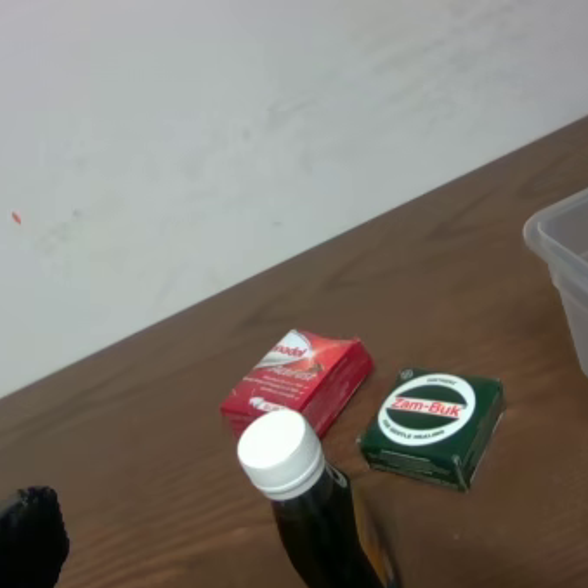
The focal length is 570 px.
**Question:** Left or right: where is the bottle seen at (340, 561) relative to the jaws?
**Answer:** Right.

**Question:** Would a 5 cm advance of the TCP along its approach vector fall short of the bottle?
**Answer:** Yes.

